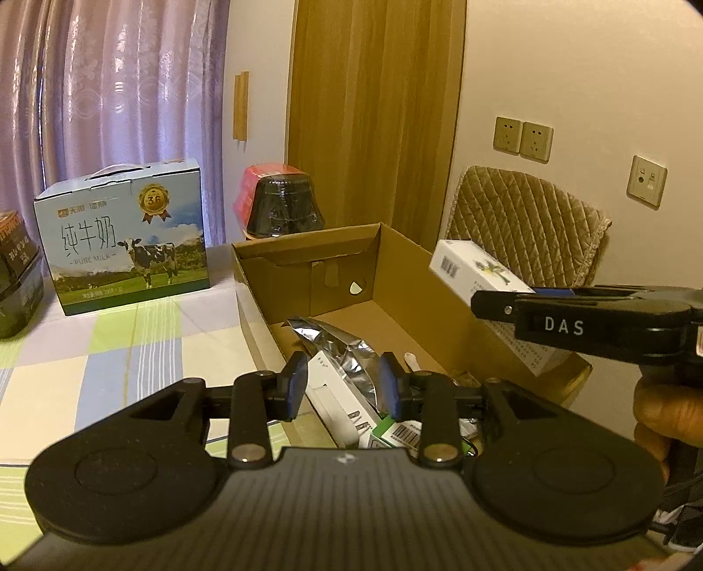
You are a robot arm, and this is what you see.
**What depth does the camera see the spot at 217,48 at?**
About 40.5 in

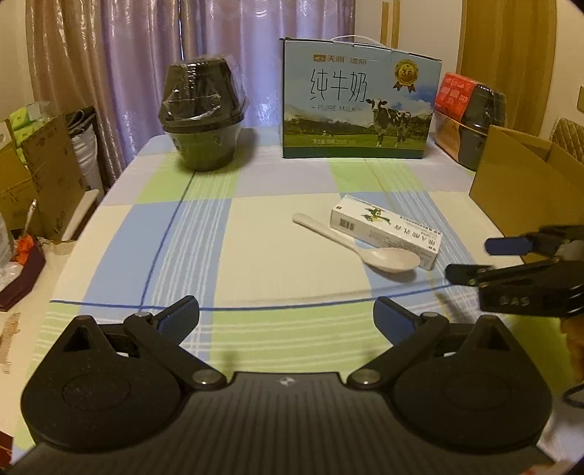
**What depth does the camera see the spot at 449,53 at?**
About 20.1 in

